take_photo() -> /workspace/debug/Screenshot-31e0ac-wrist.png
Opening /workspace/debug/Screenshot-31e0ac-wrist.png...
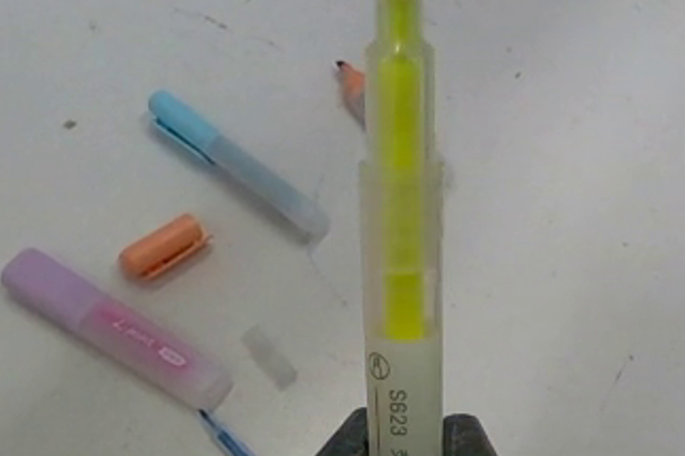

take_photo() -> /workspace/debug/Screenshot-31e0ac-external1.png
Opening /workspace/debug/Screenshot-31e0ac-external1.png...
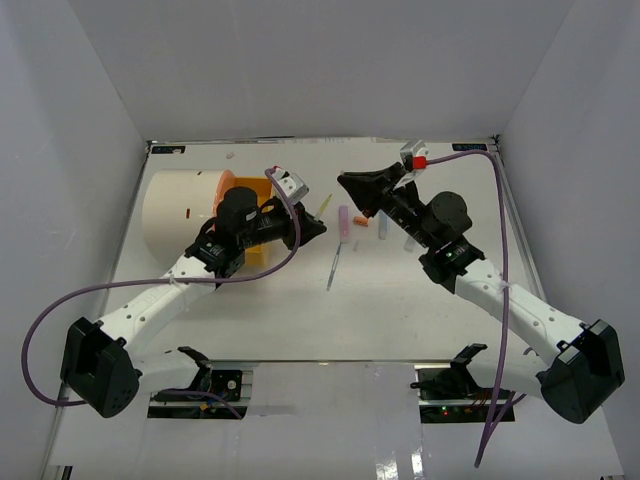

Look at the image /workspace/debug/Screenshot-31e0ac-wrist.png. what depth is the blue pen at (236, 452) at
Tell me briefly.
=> It's about 15.1 inches away.
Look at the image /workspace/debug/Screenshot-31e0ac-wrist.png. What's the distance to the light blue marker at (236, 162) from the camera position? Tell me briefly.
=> Its depth is about 17.3 inches.
